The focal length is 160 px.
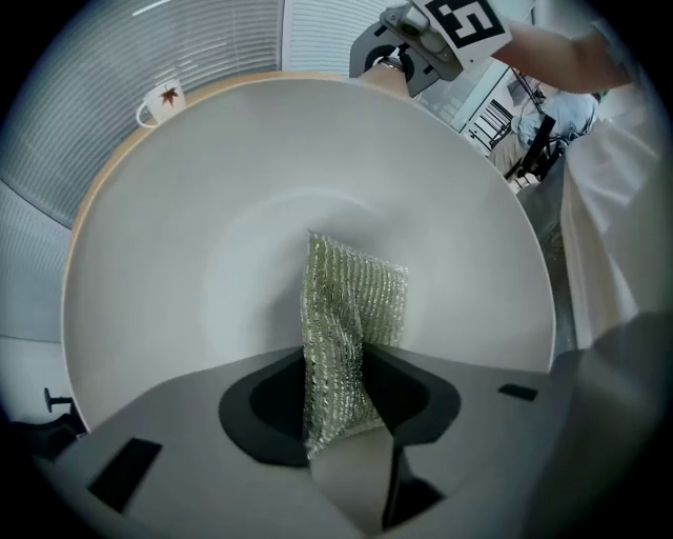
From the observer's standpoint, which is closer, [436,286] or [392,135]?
[392,135]

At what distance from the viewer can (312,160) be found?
0.416 ft

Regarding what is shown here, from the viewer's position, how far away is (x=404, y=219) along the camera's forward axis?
140 millimetres

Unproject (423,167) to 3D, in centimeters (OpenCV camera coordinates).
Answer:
(7.5, -8.7, 11.7)

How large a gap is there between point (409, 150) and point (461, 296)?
0.152 m

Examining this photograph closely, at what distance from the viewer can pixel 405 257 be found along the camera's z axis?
0.142 m

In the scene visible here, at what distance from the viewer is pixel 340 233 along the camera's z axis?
14.0cm

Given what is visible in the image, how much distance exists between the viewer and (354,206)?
0.465 ft

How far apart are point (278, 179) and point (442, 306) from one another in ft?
0.655

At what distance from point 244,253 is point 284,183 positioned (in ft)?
0.236

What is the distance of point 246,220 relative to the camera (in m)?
0.126

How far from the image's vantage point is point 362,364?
0.287 feet

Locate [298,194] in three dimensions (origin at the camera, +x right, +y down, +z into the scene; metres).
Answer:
(-0.037, -0.067, 0.136)

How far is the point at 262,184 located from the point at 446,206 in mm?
167

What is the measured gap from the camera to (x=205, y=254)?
11.1 centimetres

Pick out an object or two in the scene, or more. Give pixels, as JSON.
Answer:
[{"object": "mesh scrubber", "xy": [347, 304]}]

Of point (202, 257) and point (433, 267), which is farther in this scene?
point (433, 267)
